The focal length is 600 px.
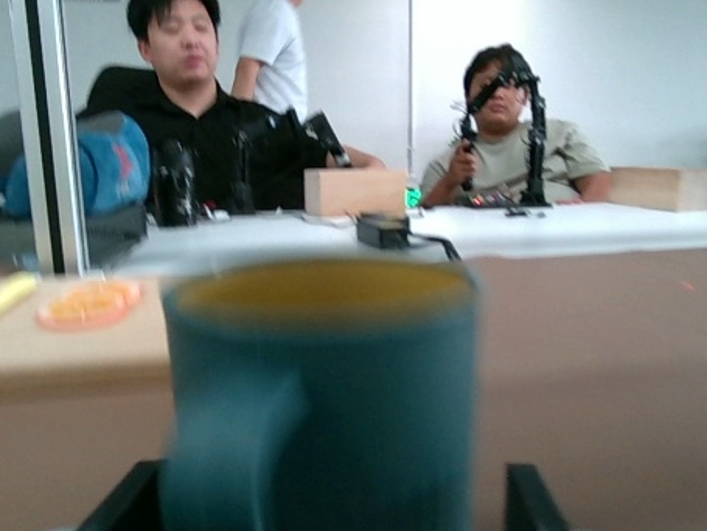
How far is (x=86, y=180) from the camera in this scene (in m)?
0.73

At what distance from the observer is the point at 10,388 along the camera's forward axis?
32.7 centimetres

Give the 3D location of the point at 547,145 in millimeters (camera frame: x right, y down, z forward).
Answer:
(548, -339, 1680)

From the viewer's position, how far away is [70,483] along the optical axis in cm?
23.9

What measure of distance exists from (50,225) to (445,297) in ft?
1.72

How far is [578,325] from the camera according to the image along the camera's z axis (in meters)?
0.44

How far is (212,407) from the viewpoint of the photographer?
0.377 ft

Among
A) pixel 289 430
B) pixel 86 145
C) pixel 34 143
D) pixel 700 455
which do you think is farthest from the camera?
pixel 86 145

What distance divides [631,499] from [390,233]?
646 mm

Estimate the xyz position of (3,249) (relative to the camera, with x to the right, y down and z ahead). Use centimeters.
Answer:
(-39.8, -1.9, 69.6)

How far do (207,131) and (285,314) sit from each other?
138.8 centimetres

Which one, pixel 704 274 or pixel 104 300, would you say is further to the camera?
pixel 704 274

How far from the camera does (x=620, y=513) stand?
0.695ft

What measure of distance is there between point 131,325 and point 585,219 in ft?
3.26

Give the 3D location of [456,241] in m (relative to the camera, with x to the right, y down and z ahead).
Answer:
(0.152, -0.035, 0.885)

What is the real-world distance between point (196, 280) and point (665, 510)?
185 millimetres

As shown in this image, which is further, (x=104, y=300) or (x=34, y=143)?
(x=34, y=143)

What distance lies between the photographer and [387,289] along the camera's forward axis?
183 mm

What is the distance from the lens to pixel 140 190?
2.837 feet

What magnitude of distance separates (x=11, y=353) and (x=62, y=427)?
0.09 meters

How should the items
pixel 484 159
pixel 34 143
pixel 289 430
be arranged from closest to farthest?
pixel 289 430 < pixel 34 143 < pixel 484 159

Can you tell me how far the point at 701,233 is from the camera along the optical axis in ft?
3.18

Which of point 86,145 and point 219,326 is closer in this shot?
point 219,326
